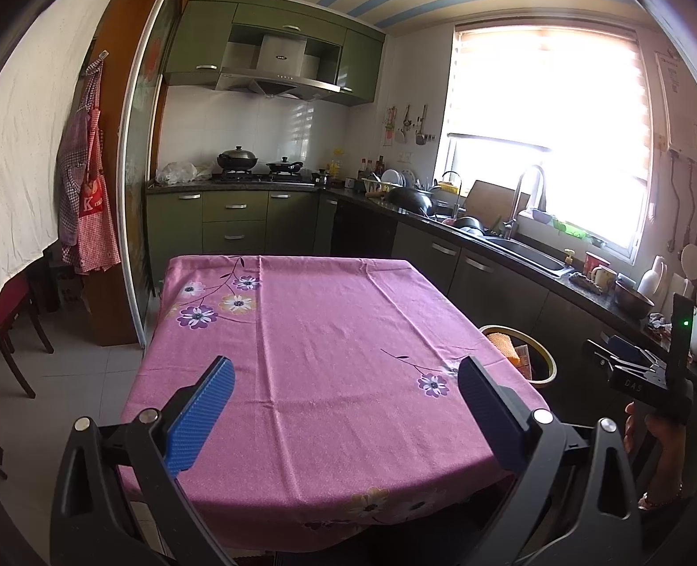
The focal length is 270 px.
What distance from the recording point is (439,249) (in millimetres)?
1122

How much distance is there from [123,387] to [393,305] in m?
1.312

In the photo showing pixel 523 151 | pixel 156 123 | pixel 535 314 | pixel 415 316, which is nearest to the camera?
pixel 415 316

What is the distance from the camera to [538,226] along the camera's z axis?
1.186 metres

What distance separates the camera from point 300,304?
0.517 meters

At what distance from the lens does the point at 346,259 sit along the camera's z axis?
27.79 inches

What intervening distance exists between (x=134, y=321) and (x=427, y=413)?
1.461 meters

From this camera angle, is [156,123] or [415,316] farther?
[156,123]

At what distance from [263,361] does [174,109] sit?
7.594 feet

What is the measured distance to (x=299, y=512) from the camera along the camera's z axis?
0.586ft

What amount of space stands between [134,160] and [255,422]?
1.581 meters

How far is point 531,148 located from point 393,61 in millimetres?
1504

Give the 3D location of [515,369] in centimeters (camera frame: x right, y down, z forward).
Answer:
(30.1, 15.4, 40.7)

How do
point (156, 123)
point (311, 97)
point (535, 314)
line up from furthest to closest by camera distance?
point (311, 97) → point (156, 123) → point (535, 314)

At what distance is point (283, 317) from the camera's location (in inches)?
18.17

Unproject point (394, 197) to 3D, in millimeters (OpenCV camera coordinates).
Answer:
(258, -474, 1452)

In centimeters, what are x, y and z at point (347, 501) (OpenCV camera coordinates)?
(0.0, 20.3, 19.4)

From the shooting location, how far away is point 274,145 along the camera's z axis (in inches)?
83.39

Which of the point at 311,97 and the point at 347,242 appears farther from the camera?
the point at 311,97

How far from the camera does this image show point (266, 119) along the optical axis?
1.984 m

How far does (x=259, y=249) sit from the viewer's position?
6.318 ft

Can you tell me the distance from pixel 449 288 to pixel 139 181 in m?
1.821
